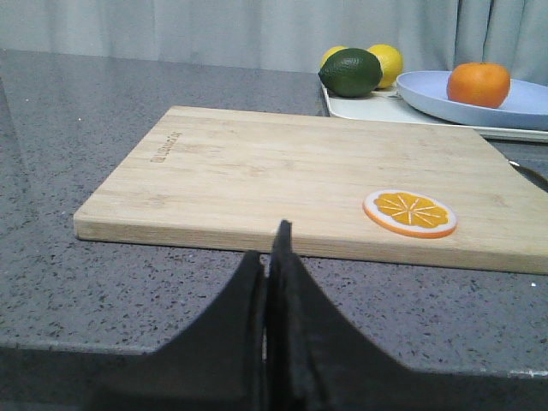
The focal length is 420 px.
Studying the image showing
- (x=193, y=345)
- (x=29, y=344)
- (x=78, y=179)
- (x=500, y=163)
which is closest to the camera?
(x=193, y=345)

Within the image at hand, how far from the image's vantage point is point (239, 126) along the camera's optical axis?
42.1 centimetres

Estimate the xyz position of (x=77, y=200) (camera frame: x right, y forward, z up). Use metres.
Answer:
(-0.140, 0.301, -0.010)

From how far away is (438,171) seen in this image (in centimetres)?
35.0

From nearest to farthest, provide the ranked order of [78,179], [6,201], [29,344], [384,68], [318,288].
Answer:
[318,288], [29,344], [6,201], [78,179], [384,68]

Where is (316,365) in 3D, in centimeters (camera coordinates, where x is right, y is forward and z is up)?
(0.7, 6.6, -2.8)

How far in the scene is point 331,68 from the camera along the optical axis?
0.58 m

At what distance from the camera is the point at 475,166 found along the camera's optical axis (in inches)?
14.39

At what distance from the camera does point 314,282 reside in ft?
0.33

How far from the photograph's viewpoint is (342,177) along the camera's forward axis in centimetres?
32.7

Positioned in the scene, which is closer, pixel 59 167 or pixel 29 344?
pixel 29 344

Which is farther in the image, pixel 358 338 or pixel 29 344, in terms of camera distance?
pixel 29 344

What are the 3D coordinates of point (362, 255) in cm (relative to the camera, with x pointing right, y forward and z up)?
(5.3, 25.6, -4.2)

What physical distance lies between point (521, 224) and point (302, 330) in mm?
255

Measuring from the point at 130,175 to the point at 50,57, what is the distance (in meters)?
0.55

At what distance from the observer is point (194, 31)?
74.0 cm

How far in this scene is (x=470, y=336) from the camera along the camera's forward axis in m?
0.21

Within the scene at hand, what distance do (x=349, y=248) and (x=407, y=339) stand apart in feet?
0.21

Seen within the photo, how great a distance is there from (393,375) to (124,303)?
0.18 meters

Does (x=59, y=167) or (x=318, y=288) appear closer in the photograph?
(x=318, y=288)

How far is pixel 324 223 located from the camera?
265 millimetres

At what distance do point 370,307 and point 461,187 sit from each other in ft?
0.51

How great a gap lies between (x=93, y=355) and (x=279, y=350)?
5.14 inches
